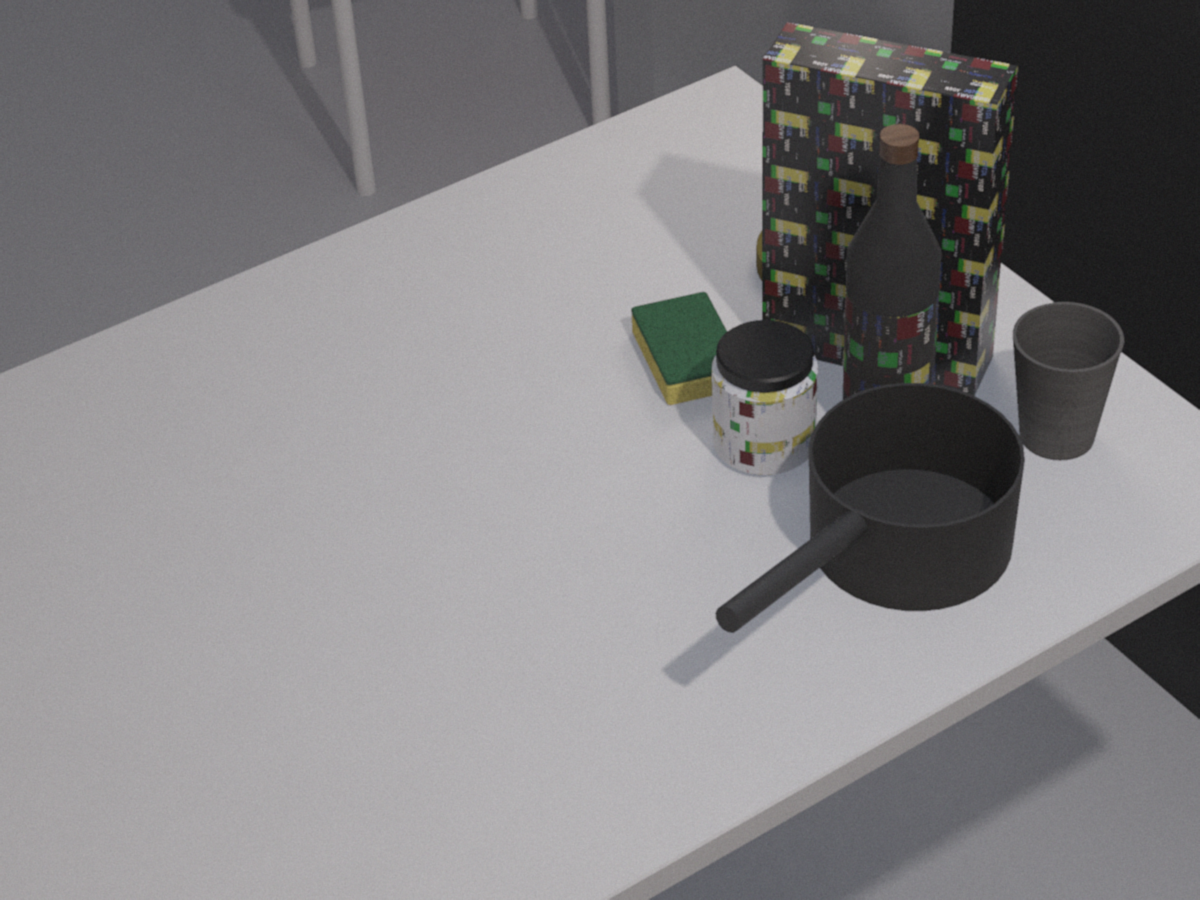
**Please give distance of the spot at 810,284 from the box at 839,174.**
12 cm.

**depth from camera for the bottle at 892,278**
193 cm.

**Report the depth value at the pot at 905,480.**
202 cm.

**what is distance of the sponge at 679,344 to the camera**
213 cm.

**How much farther off is the spot at 513,91 than the spot at 1192,391?**
128 cm.

**Straight-line distance, the sponge at 679,344 to the pot at 905,480?**
24 cm.

**Which is closer to where the photo was taken from, the spot at 616,170 or the box at 839,174?**
The box at 839,174.

**The spot at 810,284 — depth?**
209 cm.

